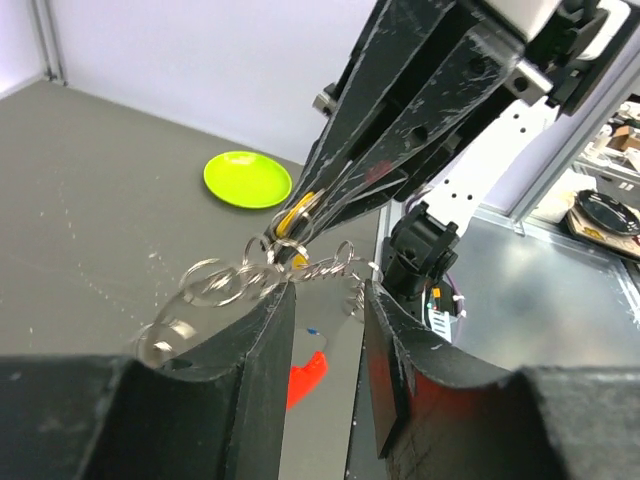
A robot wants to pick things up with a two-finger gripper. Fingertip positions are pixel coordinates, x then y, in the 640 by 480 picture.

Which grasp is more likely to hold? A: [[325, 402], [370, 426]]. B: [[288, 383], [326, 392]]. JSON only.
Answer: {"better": "B", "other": "misses"}

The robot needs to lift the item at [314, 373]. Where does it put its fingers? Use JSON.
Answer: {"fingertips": [[295, 366], [326, 388]]}

